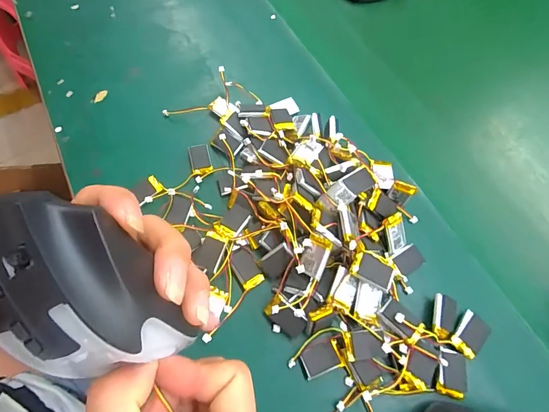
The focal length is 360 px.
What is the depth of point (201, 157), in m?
0.360
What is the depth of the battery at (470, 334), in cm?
27.9
